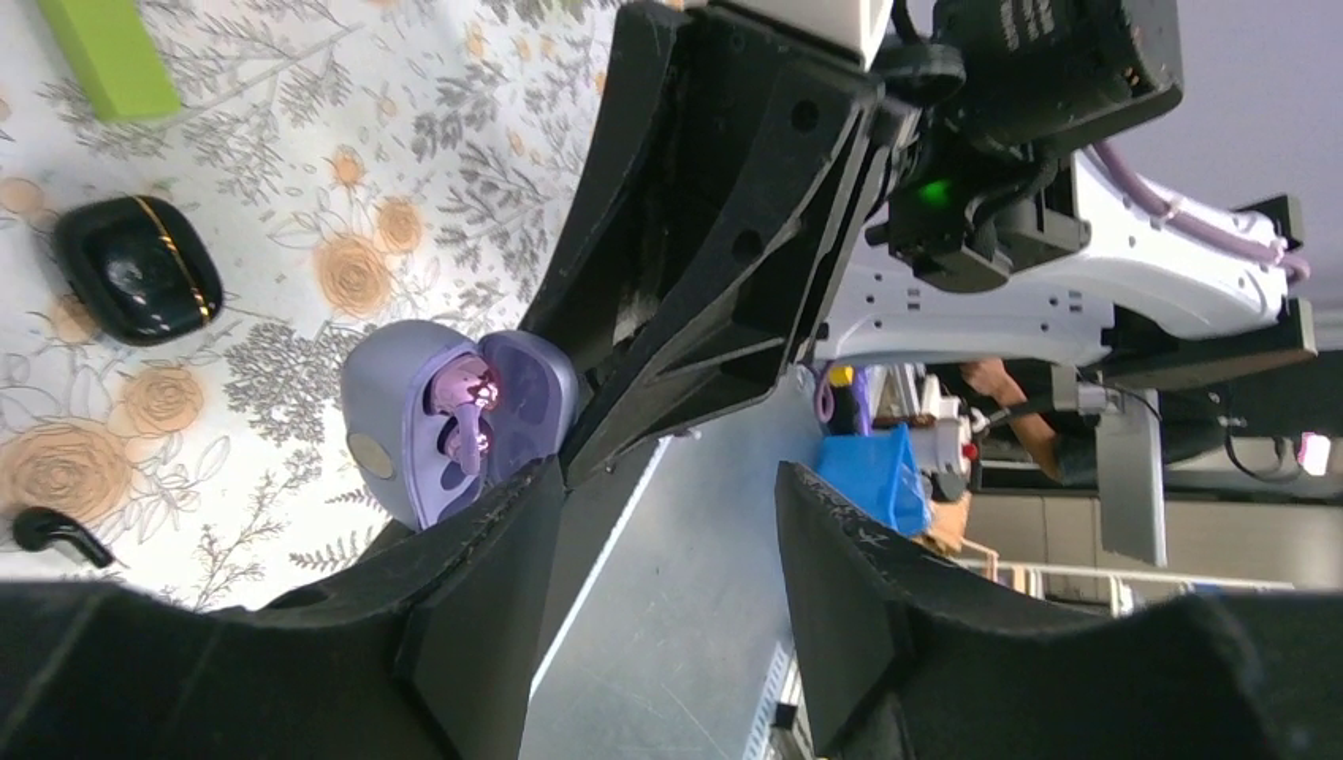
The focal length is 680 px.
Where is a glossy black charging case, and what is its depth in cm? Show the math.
Position in the image: (132, 260)
Opposite edges: (104, 201), (173, 338)
Apparent size = sqrt((173 - 104)^2 + (338 - 201)^2) = 153 px
Real size: about 5.2 cm
Depth = focal length * real size / apparent size = 680 * 5.2 / 153 = 23.1 cm
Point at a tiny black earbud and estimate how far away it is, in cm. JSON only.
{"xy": [43, 526], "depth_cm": 22.4}
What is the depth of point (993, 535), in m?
4.462
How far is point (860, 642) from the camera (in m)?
0.076
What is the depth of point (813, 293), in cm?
21.1
